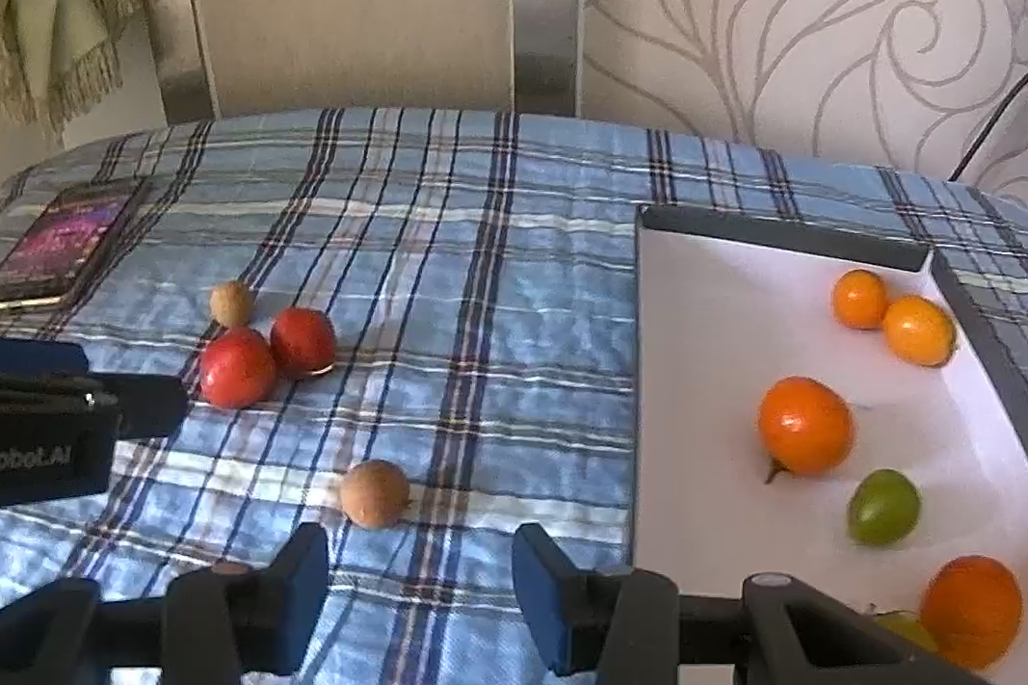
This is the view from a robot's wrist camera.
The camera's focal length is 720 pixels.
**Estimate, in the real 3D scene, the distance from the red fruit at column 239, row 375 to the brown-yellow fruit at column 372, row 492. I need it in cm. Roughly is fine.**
Roughly 8cm in a straight line.

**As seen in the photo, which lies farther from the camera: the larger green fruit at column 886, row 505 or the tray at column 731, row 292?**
The farther one is the tray.

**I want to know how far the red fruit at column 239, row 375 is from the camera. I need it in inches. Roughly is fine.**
Approximately 11in.

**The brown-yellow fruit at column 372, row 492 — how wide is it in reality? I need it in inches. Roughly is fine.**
1in wide.

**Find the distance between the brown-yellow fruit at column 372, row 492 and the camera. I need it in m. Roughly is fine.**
It's roughly 0.24m from the lens.

